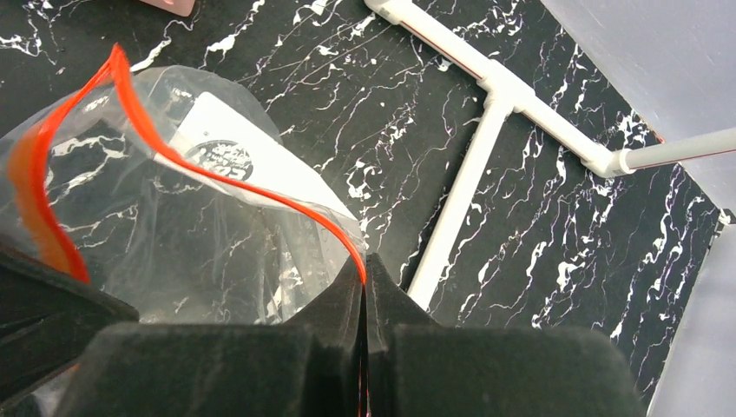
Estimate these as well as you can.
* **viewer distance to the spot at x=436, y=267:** 0.396 m.
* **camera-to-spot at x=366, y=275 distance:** 0.118 m.
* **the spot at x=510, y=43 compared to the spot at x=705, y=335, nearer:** The spot at x=510, y=43.
